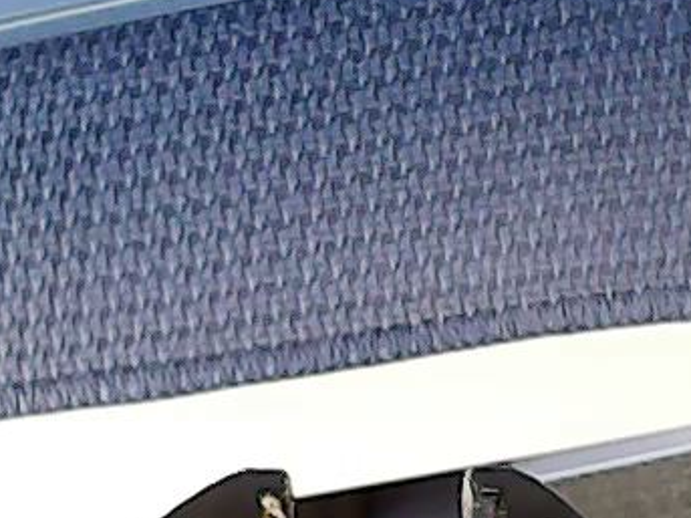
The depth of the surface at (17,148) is 32.5cm.
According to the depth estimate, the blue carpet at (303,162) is 32.0cm from the camera.
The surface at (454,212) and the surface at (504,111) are 2.7cm apart.
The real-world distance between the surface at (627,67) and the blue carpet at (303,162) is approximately 8.1cm.
